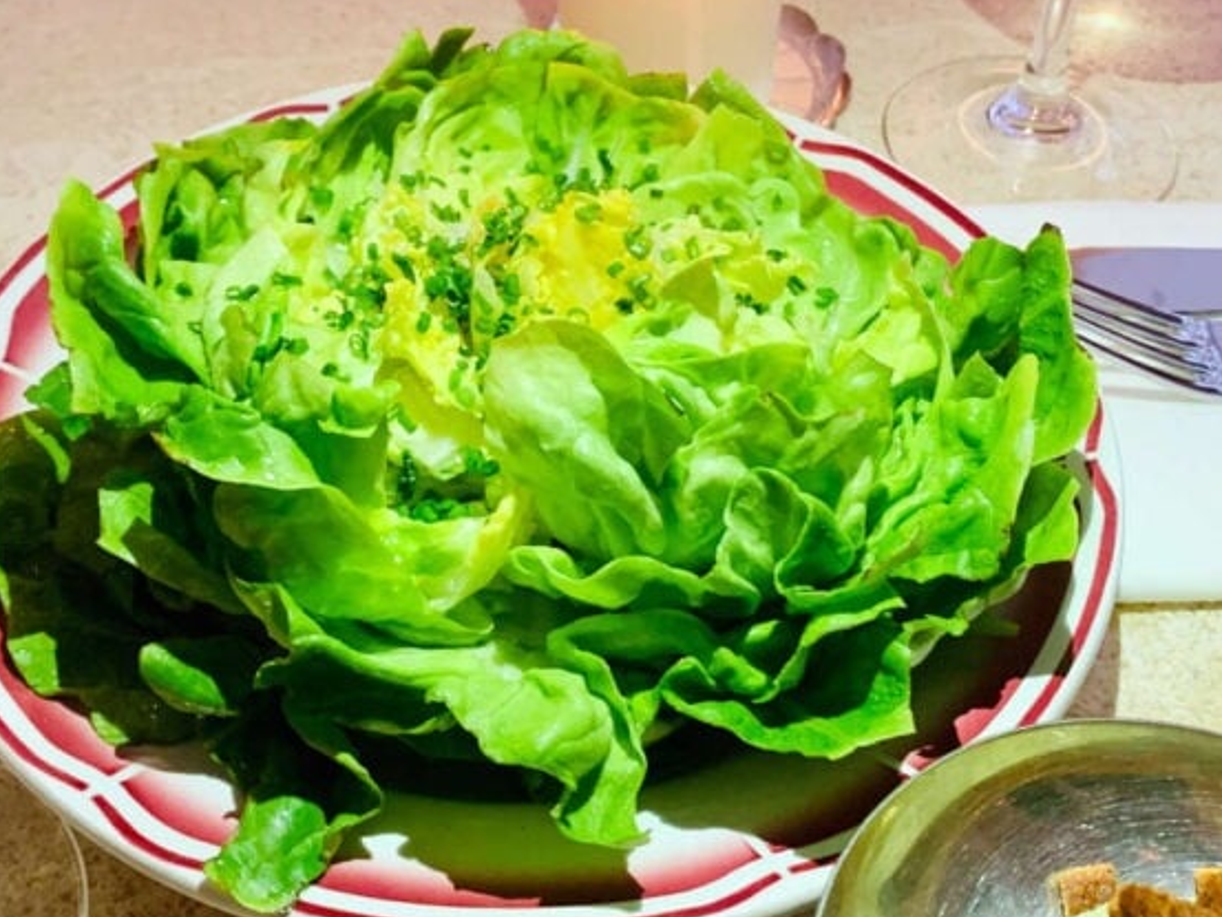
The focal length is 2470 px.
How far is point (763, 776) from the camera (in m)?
0.459
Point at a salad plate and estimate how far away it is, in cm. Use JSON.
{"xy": [482, 840], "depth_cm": 45.2}
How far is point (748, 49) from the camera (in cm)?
69.0
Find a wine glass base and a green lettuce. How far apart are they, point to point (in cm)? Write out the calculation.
Wine glass base: pixel (1028, 162), depth ≈ 69.0 cm
Green lettuce: pixel (507, 449), depth ≈ 46.9 cm
Gap in the image plane ≈ 16.6 cm
Depth gap = 69.0 - 46.9 = 22.1 cm
Total distance = sqrt(gap in the image plane^2 + depth gap^2) = sqrt(16.6^2 + 22.1^2) = 27.6 cm
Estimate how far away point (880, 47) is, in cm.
74.2
